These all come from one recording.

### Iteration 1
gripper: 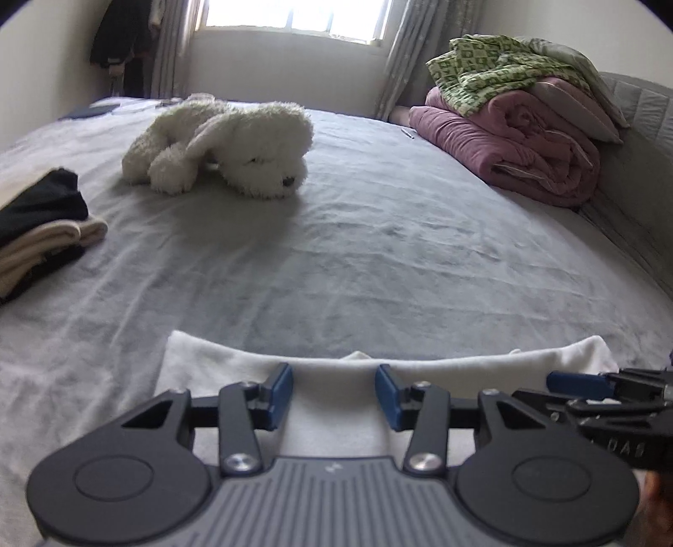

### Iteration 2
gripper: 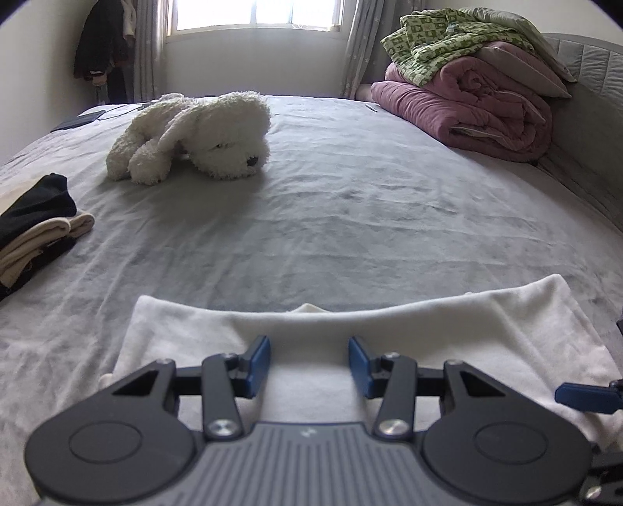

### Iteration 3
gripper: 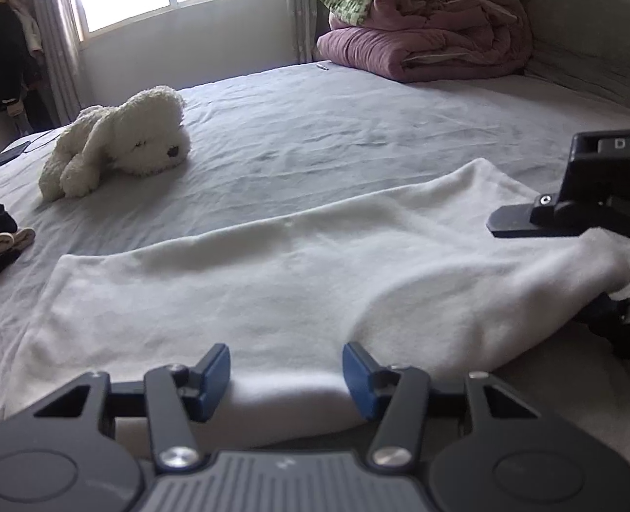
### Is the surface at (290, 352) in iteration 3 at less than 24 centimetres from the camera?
yes

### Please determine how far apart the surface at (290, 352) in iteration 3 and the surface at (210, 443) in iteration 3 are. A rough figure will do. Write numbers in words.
six centimetres

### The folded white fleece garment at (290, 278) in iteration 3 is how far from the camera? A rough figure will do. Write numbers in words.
twenty-one centimetres

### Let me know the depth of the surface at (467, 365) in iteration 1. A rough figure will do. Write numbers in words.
seventeen centimetres

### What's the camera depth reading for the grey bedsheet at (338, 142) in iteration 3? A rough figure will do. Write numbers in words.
forty-six centimetres

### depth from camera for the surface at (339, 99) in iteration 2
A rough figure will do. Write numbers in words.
one hundred thirteen centimetres

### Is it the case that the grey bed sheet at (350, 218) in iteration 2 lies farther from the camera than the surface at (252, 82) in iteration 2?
no

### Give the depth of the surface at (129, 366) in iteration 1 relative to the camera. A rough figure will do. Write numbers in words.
fifteen centimetres

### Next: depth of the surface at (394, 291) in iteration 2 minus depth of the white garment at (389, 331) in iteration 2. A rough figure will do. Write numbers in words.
seven centimetres

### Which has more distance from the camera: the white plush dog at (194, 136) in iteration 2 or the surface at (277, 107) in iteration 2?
the surface at (277, 107) in iteration 2

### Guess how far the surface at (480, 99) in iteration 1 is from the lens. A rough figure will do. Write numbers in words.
sixty-seven centimetres

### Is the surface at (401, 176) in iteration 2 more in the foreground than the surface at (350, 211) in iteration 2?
no

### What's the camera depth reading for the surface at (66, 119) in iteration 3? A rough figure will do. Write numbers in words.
one hundred eighty-eight centimetres

